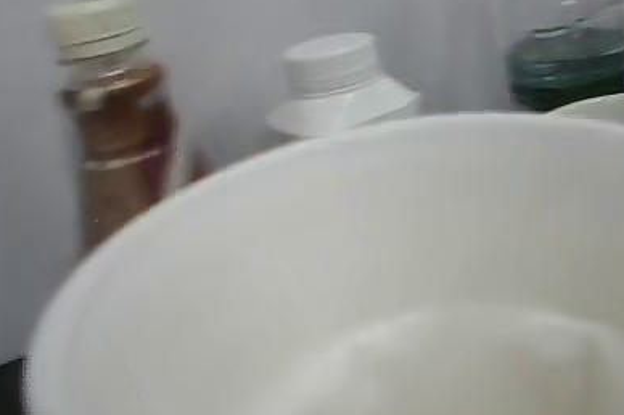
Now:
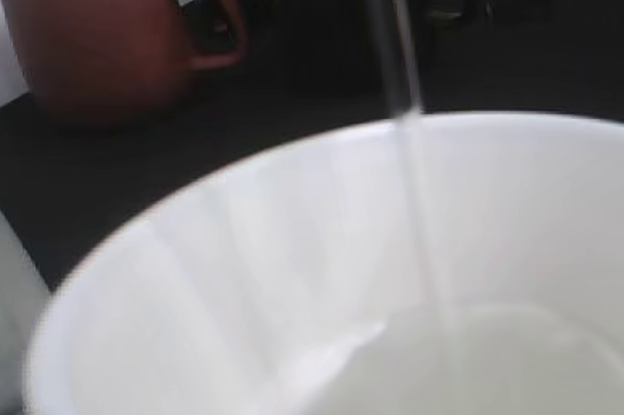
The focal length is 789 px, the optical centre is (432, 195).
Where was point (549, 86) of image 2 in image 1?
out of view
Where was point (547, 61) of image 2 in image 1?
out of view
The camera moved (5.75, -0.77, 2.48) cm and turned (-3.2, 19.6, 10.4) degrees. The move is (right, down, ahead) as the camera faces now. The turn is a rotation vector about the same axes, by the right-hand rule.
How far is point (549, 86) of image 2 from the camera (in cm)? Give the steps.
Match in image 1: out of view, so can't triangulate
Depth ≈ 41.3 cm
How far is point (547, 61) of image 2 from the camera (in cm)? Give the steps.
Match in image 1: out of view, so can't triangulate
Depth ≈ 44.0 cm
